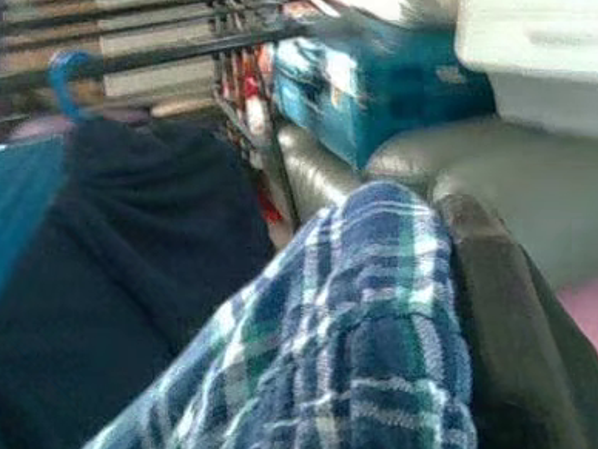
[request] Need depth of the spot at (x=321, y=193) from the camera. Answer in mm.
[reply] 1263 mm
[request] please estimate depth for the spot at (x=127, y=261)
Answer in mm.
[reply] 572 mm
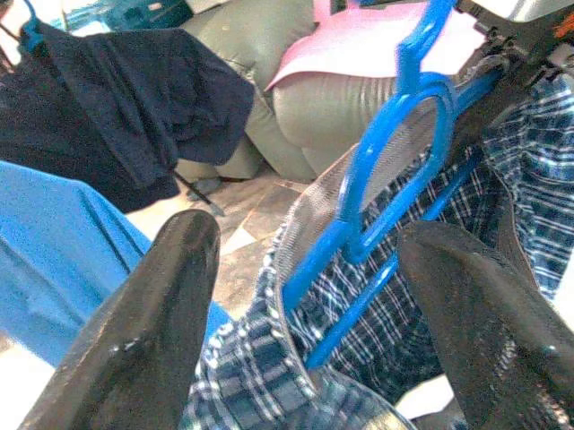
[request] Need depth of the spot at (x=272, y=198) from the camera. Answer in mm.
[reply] 1262 mm
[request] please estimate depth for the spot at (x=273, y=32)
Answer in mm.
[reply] 938 mm
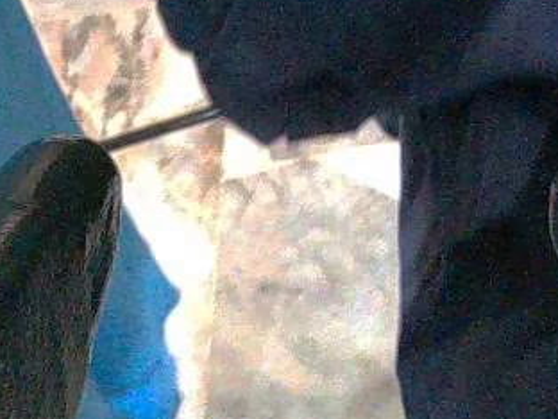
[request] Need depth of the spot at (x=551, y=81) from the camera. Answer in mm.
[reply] 104 mm
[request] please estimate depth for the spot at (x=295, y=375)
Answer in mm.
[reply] 747 mm
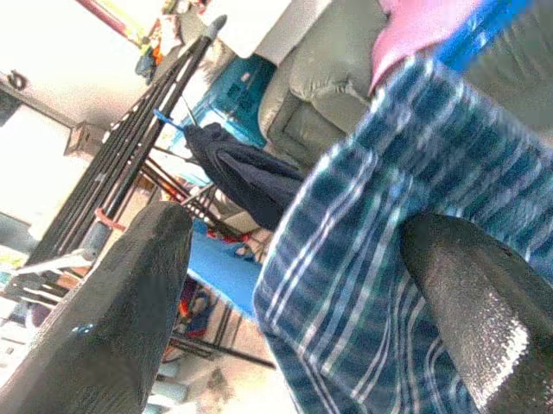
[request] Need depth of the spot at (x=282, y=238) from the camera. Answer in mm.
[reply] 106 mm
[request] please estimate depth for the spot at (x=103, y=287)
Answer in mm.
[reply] 62 mm
